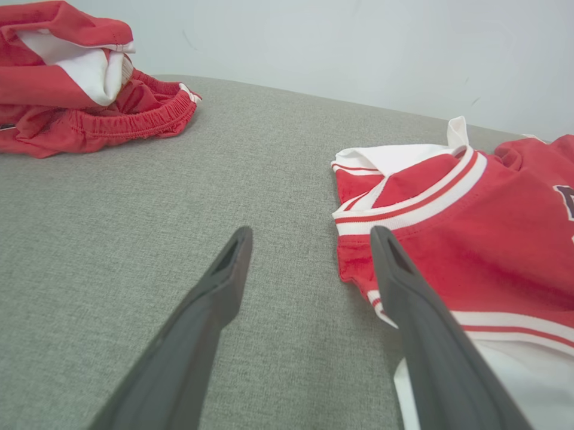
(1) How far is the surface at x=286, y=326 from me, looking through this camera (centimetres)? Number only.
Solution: 16.0
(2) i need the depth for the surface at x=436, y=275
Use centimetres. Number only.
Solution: 16.8
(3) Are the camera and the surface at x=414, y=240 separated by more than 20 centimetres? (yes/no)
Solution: No
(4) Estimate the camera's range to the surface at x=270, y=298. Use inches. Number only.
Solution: 6.7
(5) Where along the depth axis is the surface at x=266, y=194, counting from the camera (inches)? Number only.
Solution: 9.0
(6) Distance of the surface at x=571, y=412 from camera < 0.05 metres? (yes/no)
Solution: No
